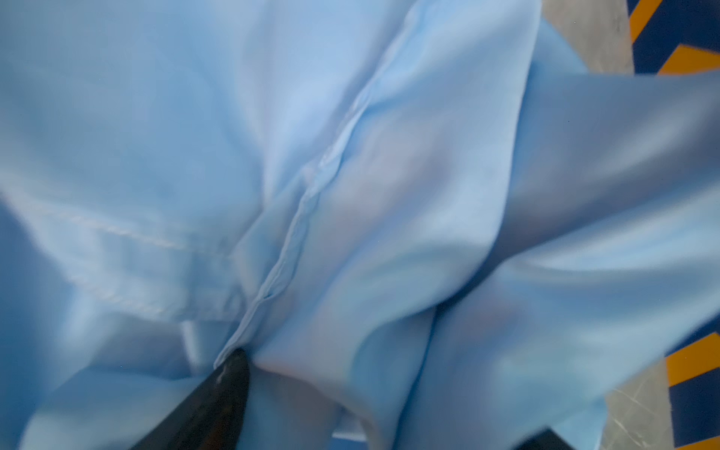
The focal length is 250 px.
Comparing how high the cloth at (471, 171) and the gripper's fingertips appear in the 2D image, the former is higher.
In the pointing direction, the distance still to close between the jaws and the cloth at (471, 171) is 0.5 inches.
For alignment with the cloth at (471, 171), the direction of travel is right.
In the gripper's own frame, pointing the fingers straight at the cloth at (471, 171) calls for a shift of 1.5 inches right and 2.6 inches up.
